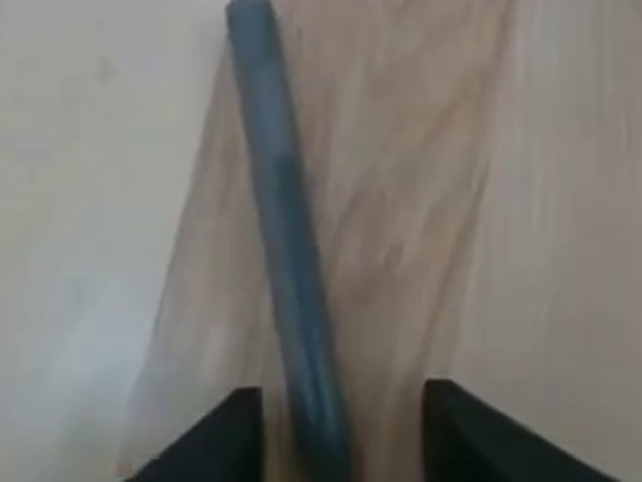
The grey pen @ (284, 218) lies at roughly 11.1 centimeters from the camera.
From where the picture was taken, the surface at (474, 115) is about 11.5 centimeters away.
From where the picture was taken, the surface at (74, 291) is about 11.4 centimeters away.
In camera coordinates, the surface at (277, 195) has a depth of 11.2 centimeters.
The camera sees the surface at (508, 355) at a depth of 10.8 centimeters.
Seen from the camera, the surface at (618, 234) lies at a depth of 11.0 centimeters.
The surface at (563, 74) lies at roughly 11.5 centimeters from the camera.
